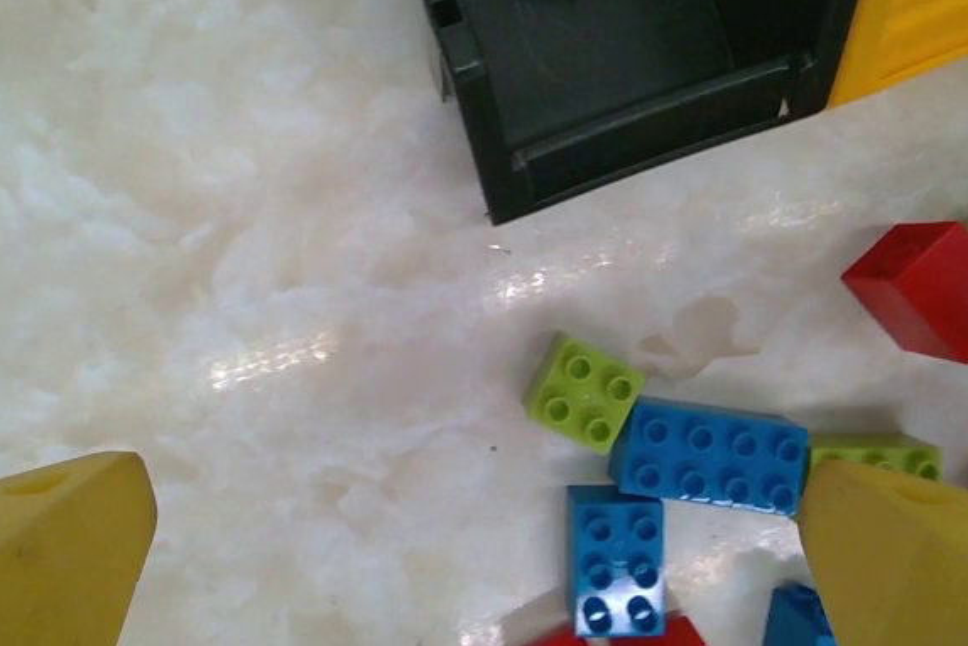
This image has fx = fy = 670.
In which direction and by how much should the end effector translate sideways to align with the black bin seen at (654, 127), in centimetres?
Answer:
5.6 centimetres right, roughly.
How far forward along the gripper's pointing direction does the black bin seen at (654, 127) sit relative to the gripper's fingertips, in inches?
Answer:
Looks like 5.5 inches.
